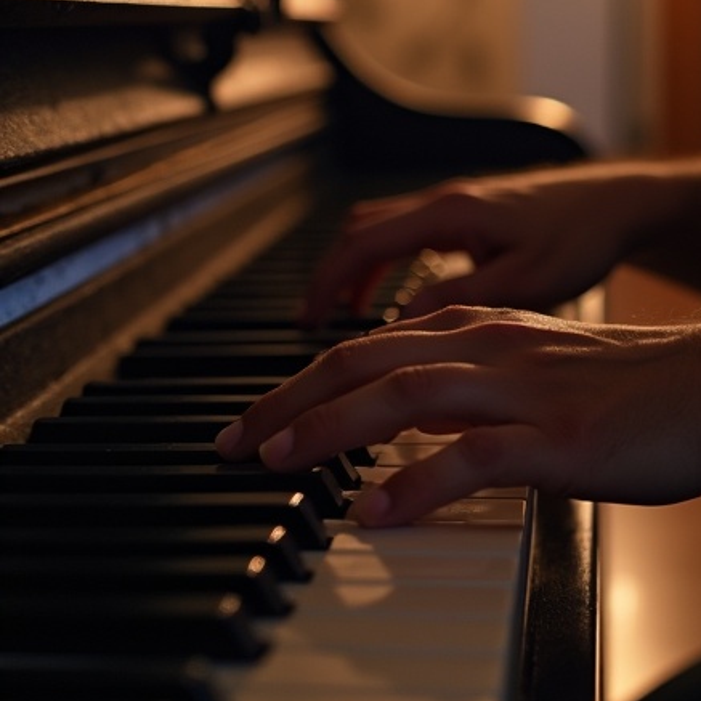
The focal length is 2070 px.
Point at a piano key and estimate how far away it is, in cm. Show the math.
Location: (130, 429)
Endpoints: (31, 432), (233, 421)
Apparent span = sqrt((233 - 31)**2 + (432 - 421)**2) = 202 px
Real span ~ 8.0 cm
Distance from the camera = focal length * real span / apparent span = 2070 * 8.0 / 202 = 82.0 cm
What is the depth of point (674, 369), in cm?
76.9
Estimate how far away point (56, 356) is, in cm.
86.5
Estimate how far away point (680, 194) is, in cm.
116.3
